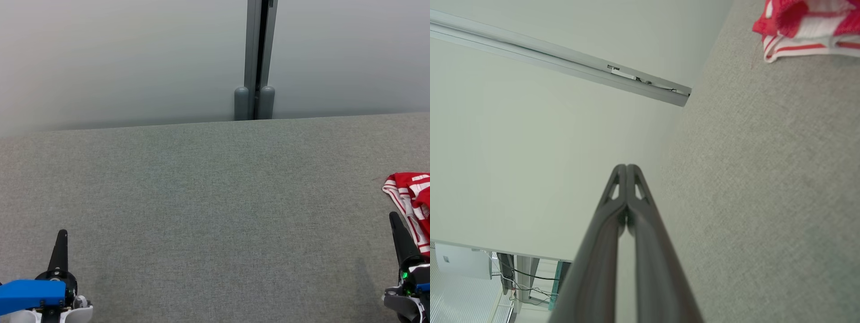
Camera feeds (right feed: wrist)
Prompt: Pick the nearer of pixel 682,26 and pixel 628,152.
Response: pixel 682,26

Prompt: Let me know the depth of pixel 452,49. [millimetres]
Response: 543 millimetres

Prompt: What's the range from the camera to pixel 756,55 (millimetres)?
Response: 222 millimetres

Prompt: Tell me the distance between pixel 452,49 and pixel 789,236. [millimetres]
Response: 818 millimetres

